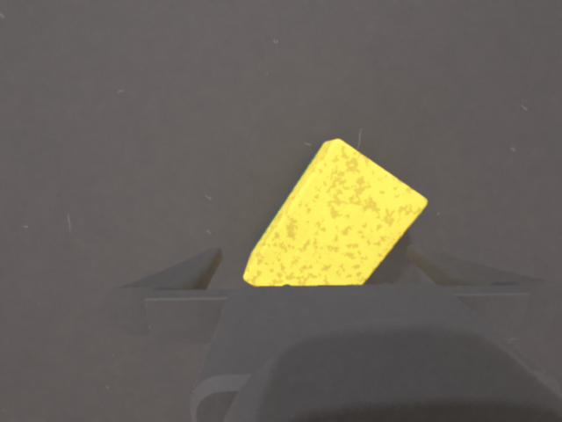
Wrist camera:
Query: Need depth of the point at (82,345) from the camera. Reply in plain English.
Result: The point at (82,345) lies at roughly 20.9cm from the camera.
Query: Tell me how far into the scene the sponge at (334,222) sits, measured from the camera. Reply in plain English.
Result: The estimated depth of the sponge at (334,222) from the camera is 13.9cm.
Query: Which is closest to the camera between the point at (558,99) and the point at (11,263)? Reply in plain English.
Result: Comparing the point at (558,99) with the point at (11,263), the nearer to the camera is the point at (558,99).
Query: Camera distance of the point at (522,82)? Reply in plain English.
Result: The camera sees the point at (522,82) at a depth of 15.7cm.
